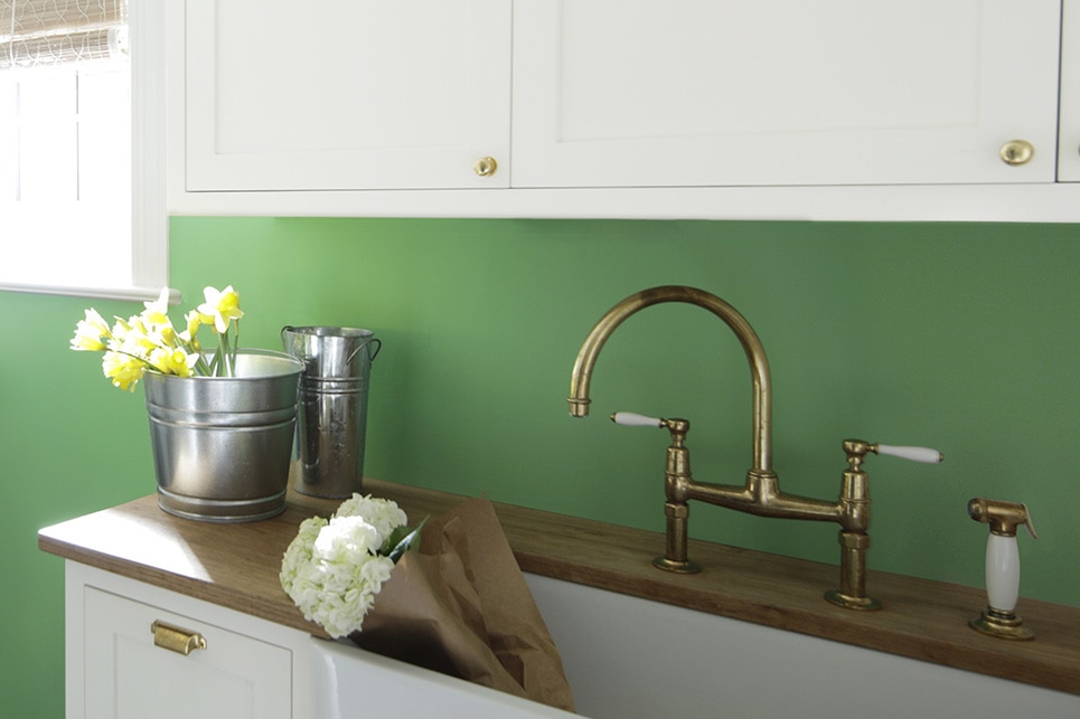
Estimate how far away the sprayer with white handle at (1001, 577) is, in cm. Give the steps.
Edges: (1001, 500), (1001, 638)
Real size ≈ 16.1 cm
Apparent size = 638 - 500 = 138 px
Focal length ≈ 1030 px
Depth = focal length * real size / apparent size = 1030 * 16.1 / 138 = 120.2 cm
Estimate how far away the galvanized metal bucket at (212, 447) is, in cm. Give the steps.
Edges: (242, 349), (241, 522)
Real size ≈ 26.9 cm
Apparent size = sqrt((242 - 241)^2 + (522 - 349)^2) = 173 px
Depth = focal length * real size / apparent size = 1030 * 26.9 / 173 = 160.2 cm
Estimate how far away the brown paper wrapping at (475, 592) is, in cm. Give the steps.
Edges: (348, 638), (574, 706)
Real size ≈ 29.3 cm
Apparent size = sqrt((574 - 348)^2 + (706 - 638)^2) = 236 px
Depth = focal length * real size / apparent size = 1030 * 29.3 / 236 = 127.9 cm
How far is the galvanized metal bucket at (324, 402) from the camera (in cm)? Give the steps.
Edges: (330, 326), (327, 499)
Real size ≈ 28.8 cm
Apparent size = sqrt((330 - 327)^2 + (499 - 326)^2) = 173 px
Depth = focal length * real size / apparent size = 1030 * 28.8 / 173 = 171.5 cm
